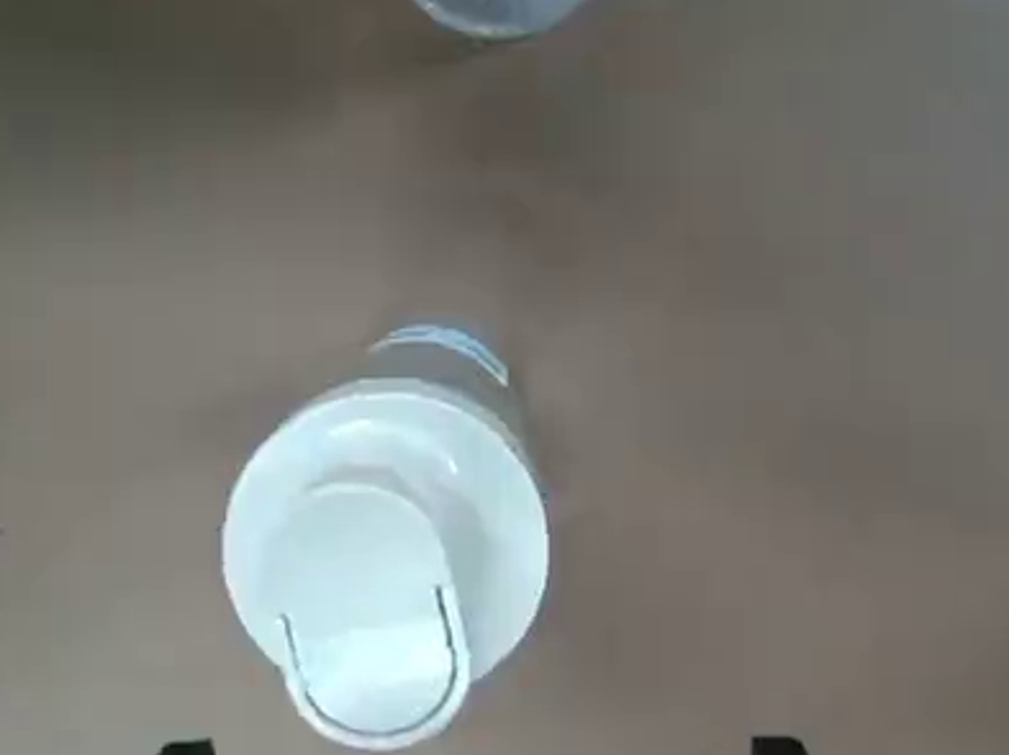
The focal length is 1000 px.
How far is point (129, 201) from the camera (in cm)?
38.6
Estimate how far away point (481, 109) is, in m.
0.390
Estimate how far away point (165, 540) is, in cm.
40.5
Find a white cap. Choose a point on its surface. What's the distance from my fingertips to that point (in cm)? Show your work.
Where the fingertips would meet: pixel (493, 753), depth: about 15.6 cm
White cap: pixel (386, 535), depth: about 14.9 cm
Forward = object depth - fingertip depth = 14.9 - 15.6 = -0.7 cm
Right of the fingertips: about -1.6 cm
Down from the fingertips: about -3.5 cm
Straight-line distance = sqrt(forward^2 + right^2 + down^2) = sqrt((-0.7)^2 + (-1.6)^2 + (-3.5)^2) = 3.9 cm
